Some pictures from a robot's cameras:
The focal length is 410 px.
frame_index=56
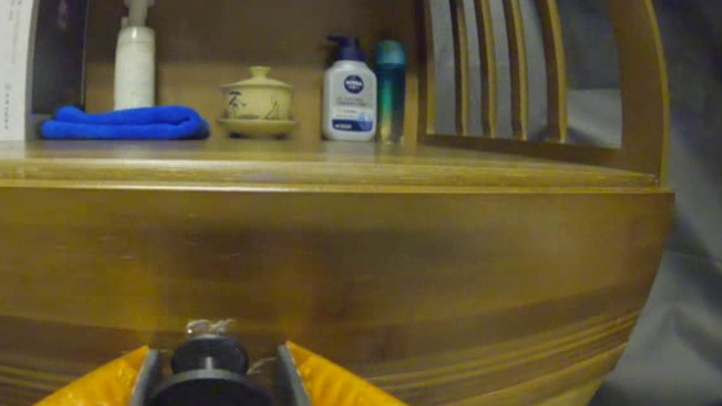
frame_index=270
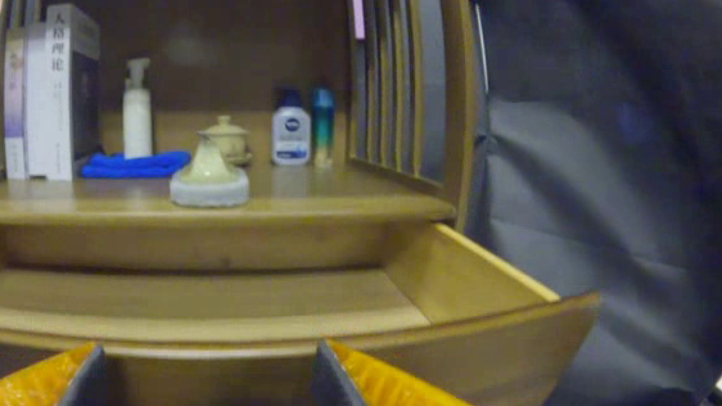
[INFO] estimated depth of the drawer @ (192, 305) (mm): 404
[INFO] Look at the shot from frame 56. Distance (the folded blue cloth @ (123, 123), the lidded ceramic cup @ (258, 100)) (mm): 158
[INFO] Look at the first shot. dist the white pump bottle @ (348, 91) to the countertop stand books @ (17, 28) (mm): 377
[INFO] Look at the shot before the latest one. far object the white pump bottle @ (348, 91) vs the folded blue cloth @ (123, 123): white pump bottle
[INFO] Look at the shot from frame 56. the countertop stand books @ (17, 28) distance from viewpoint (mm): 243
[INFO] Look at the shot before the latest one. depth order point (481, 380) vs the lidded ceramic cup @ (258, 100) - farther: lidded ceramic cup @ (258, 100)
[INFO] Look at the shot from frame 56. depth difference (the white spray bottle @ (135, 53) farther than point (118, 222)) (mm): 270
